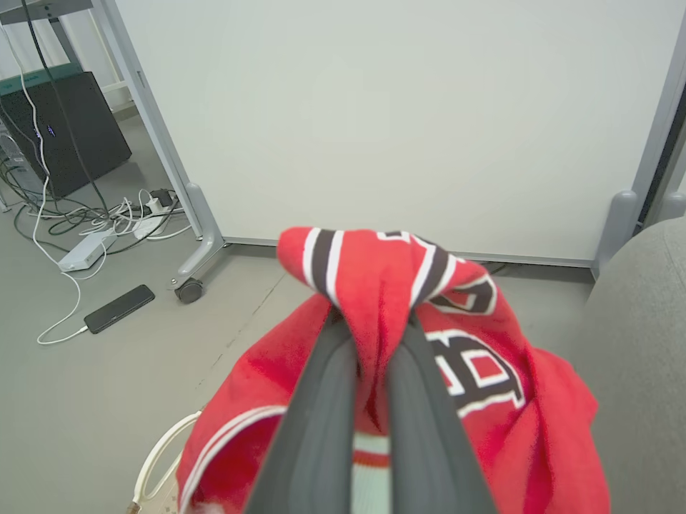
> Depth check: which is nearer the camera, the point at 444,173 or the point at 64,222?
The point at 444,173, it seems.
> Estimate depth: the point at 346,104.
Maybe 646 mm.
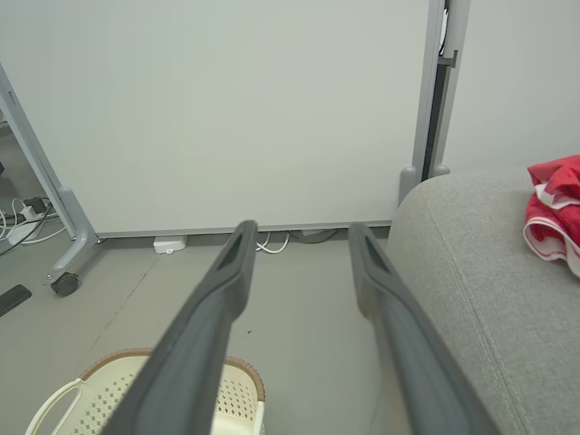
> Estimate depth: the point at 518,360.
Maybe 204 mm.
